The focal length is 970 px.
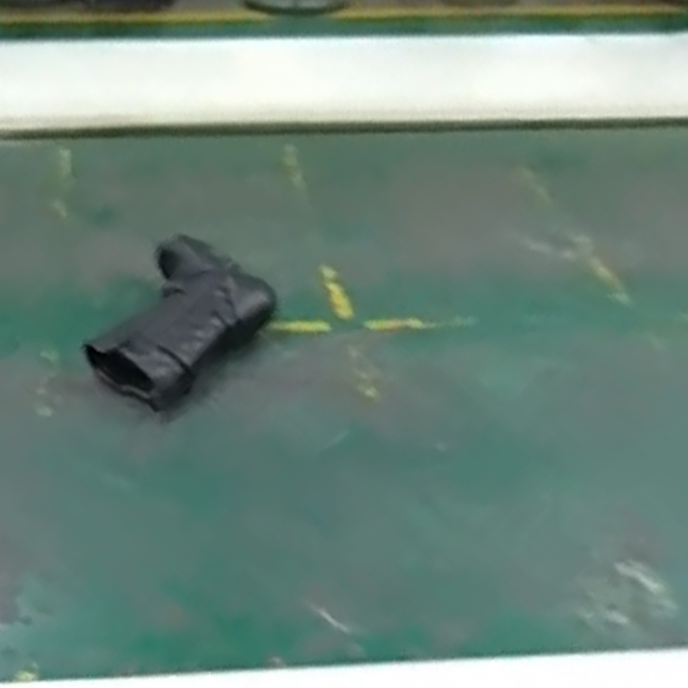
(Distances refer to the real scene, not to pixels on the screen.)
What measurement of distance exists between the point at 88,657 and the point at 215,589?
0.098 m

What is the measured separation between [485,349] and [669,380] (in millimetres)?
152

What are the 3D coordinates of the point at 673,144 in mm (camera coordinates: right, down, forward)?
(399, -241, 1334)

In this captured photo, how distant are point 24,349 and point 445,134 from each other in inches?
26.11

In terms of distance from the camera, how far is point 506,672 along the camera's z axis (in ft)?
1.760

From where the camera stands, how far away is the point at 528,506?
71.9 cm

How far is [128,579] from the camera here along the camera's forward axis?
0.625 m

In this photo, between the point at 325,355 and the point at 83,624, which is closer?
the point at 83,624

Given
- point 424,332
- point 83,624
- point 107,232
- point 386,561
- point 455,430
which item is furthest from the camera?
point 107,232

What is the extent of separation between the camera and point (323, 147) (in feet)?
3.989

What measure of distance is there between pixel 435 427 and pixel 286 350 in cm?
15.7

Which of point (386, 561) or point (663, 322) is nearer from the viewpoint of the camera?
point (386, 561)

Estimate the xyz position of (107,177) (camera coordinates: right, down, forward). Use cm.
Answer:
(-28.0, -19.6, 114.4)

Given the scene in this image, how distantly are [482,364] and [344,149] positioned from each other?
44.1 cm

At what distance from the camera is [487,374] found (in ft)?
2.870

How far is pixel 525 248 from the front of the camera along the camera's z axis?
3.557ft

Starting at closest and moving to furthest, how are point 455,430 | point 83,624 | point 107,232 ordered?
point 83,624 → point 455,430 → point 107,232

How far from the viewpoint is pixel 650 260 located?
3.594 feet

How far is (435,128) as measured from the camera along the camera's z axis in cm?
129.0

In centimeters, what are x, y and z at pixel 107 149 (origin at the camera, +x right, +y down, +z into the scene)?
(-28.7, -23.4, 117.4)

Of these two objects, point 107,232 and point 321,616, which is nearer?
point 321,616

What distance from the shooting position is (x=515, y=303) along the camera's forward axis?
98.1 cm

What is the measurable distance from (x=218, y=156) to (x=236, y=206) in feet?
0.431
